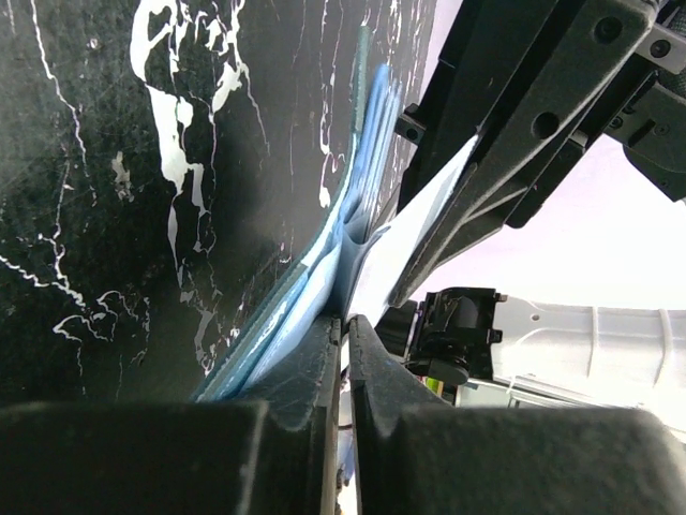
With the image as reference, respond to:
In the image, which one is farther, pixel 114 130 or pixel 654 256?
pixel 654 256

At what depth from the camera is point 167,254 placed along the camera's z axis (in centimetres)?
13.9

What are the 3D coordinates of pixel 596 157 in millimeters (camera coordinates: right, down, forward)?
(336, -133, 606)

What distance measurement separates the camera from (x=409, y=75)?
491 millimetres

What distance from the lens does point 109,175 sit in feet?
0.353

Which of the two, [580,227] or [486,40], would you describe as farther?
[580,227]

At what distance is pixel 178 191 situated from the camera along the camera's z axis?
13.6 cm

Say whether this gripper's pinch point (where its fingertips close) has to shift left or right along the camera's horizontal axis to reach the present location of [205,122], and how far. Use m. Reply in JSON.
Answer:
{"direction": "left", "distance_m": 0.041}

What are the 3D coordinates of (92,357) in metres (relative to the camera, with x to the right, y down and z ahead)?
(-0.063, 0.025, 0.117)

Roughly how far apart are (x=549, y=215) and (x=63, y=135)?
675 millimetres

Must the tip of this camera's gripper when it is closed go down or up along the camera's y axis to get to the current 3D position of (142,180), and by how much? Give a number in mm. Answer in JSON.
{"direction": "up", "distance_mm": 39}

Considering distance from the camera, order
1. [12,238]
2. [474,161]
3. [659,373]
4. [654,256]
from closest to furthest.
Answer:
[12,238]
[474,161]
[659,373]
[654,256]

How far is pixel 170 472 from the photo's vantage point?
3.0cm

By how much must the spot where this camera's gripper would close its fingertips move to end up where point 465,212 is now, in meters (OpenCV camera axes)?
(0.044, -0.035, 0.016)

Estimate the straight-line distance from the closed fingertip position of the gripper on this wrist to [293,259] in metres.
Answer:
0.113

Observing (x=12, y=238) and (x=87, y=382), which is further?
(x=87, y=382)

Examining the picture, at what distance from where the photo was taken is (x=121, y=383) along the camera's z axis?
0.131 metres

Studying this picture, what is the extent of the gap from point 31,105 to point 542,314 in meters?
0.416

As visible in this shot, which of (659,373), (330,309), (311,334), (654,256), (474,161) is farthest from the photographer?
(654,256)

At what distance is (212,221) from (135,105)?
0.055 m

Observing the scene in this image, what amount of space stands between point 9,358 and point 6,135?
44 millimetres

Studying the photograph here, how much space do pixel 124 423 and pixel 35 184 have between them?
0.076 metres

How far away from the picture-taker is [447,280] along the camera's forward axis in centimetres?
77.4

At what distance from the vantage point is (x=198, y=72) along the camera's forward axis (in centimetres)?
13.2

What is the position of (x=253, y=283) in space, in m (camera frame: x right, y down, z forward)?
(-0.040, 0.012, 0.209)

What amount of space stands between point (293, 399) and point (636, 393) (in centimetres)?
41.7

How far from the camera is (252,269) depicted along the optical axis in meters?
0.205
